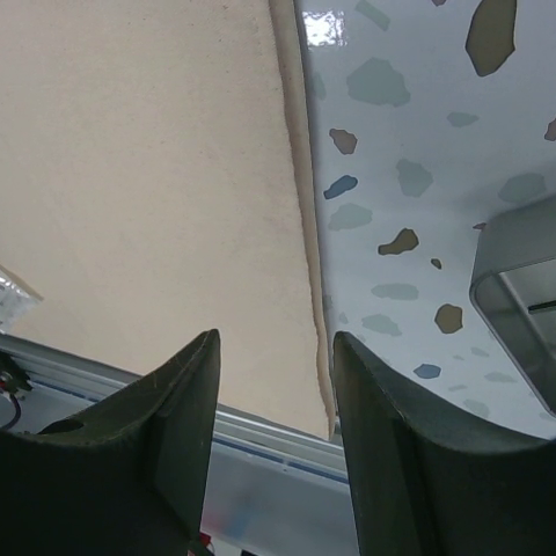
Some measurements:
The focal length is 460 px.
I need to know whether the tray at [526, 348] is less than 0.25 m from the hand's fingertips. Yes.
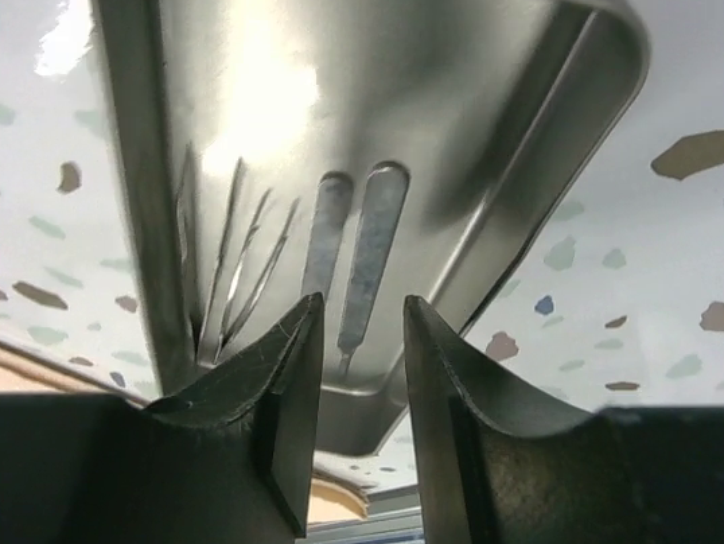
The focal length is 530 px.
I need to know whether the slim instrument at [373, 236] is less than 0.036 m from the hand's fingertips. Yes.
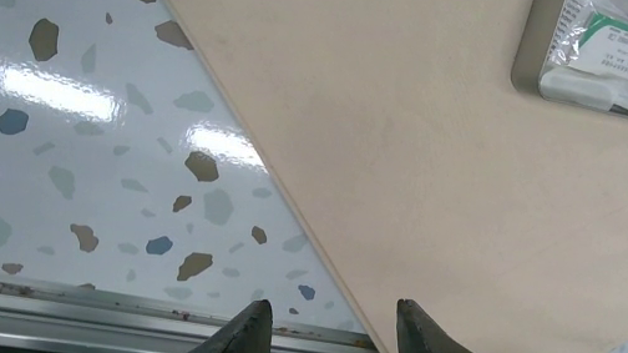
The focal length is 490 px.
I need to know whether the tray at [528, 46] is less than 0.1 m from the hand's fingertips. No.
